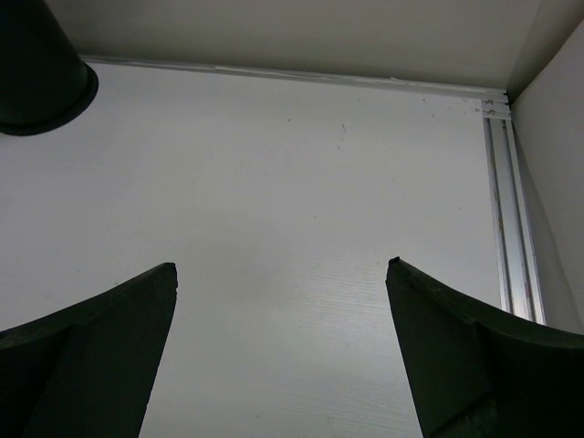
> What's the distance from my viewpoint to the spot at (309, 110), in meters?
~0.706 meters.
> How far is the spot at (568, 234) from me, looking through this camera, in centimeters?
~52.2 centimeters.
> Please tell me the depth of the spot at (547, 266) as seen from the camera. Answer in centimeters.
~53.8 centimeters.
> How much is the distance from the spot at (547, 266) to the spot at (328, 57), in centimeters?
~56.3 centimeters.
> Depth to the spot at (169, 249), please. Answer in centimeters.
~56.6 centimeters.
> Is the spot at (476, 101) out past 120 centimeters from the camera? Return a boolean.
False
